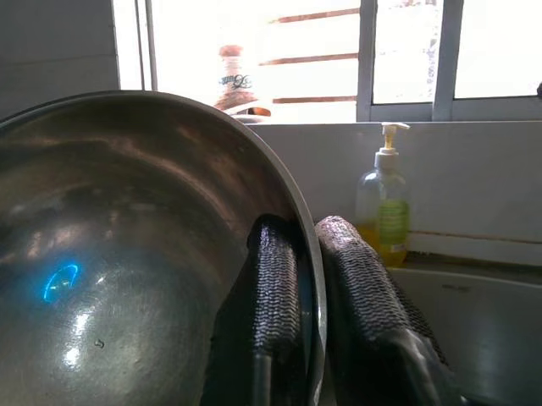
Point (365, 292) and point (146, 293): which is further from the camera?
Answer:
point (146, 293)
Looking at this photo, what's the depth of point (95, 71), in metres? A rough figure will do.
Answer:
0.66
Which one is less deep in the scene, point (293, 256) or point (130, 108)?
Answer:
point (293, 256)
